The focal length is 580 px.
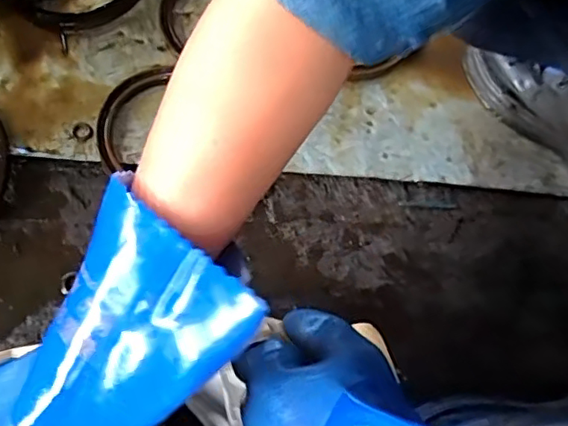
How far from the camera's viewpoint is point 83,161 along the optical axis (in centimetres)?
54.6

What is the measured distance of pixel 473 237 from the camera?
2.041ft

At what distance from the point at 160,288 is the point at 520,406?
1.353ft

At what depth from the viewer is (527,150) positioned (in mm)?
670

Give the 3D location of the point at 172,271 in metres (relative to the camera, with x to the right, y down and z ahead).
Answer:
(-0.048, 0.024, 0.241)

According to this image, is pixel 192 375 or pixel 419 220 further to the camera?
pixel 419 220

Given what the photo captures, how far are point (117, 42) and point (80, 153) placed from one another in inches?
5.58

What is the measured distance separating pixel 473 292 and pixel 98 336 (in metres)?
0.45

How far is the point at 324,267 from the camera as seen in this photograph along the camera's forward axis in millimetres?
579

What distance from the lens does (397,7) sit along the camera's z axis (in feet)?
0.86

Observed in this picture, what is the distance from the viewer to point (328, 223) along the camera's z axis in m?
0.59

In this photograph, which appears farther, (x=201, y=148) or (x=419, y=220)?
(x=419, y=220)

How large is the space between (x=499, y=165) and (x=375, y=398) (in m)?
0.41

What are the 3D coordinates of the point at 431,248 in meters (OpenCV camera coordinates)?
(0.136, 0.031, 0.607)

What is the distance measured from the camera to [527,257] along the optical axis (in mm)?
631

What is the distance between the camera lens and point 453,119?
67.2cm

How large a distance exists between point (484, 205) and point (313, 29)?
1.377ft

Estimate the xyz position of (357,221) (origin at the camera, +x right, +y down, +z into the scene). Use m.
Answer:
(0.067, 0.006, 0.602)

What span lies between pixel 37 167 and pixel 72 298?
1.123 feet

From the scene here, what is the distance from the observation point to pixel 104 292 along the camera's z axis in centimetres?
24.0
